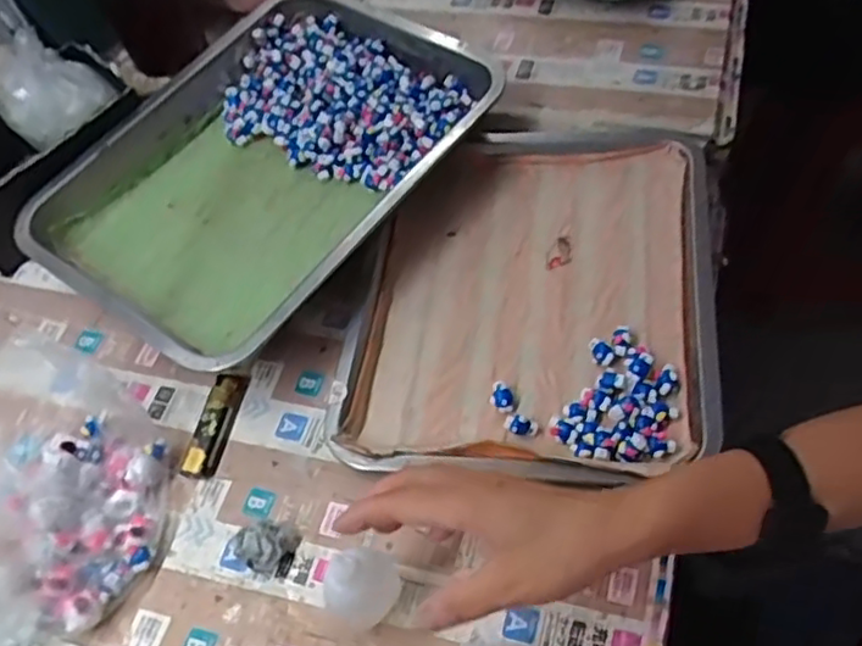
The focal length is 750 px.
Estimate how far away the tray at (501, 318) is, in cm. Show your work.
Opposite edges: (331, 388), (721, 388)
Physical size ≈ 29.4 cm
Size in pixels = 721 - 331 = 390 px
Distance from the camera = focal length · physical size / size in pixels = 750 · 29.4 / 390 = 56.5 cm
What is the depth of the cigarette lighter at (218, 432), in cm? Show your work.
Opposite edges: (234, 374), (194, 477)
Physical size ≈ 8.0 cm
Size in pixels = √((234 - 194)² + (477 - 374)²) = 110 px
Distance from the camera = focal length · physical size / size in pixels = 750 · 8.0 / 110 = 54.5 cm
